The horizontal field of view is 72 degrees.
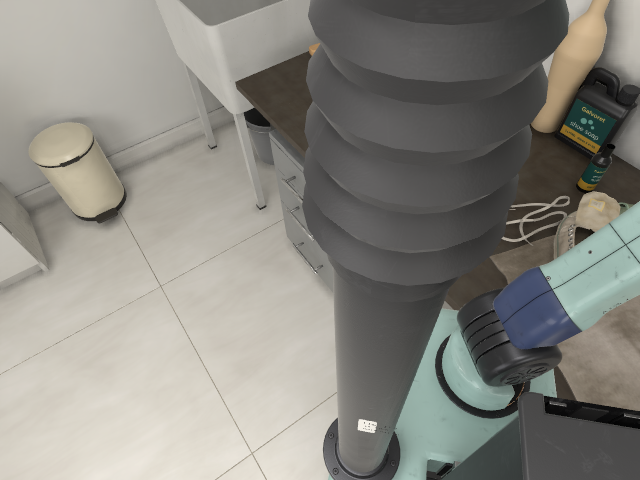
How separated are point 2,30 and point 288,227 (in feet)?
4.019

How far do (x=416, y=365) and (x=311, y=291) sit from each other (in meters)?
1.512

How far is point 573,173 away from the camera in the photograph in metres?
1.045

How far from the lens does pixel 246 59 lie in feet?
4.724

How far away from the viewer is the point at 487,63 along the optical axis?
0.278 ft

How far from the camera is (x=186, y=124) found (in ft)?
7.327

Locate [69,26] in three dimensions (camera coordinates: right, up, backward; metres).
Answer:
(-0.944, 0.804, -1.665)

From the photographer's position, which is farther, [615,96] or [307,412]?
[307,412]

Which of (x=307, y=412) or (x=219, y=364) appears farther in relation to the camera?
(x=219, y=364)

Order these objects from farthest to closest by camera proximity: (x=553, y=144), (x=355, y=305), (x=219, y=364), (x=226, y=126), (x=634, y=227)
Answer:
1. (x=226, y=126)
2. (x=219, y=364)
3. (x=553, y=144)
4. (x=634, y=227)
5. (x=355, y=305)

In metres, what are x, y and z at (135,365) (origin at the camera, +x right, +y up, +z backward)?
(-0.666, -0.453, -1.595)

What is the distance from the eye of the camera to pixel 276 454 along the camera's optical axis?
1402 millimetres

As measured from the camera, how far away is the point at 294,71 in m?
1.337

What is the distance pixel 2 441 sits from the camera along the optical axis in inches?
57.50

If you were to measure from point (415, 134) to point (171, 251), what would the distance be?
1.907m

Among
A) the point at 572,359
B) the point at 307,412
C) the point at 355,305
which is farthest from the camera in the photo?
the point at 307,412

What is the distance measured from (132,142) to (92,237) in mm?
507

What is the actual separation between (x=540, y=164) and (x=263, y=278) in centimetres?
110.2

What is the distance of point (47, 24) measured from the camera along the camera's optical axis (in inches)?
63.81

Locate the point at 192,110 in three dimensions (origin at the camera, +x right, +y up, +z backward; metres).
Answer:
(-0.638, 0.648, -2.212)

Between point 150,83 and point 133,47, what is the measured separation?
0.580 ft

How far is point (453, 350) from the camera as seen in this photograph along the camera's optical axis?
52.1 cm

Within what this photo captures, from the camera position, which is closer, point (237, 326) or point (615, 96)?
point (615, 96)
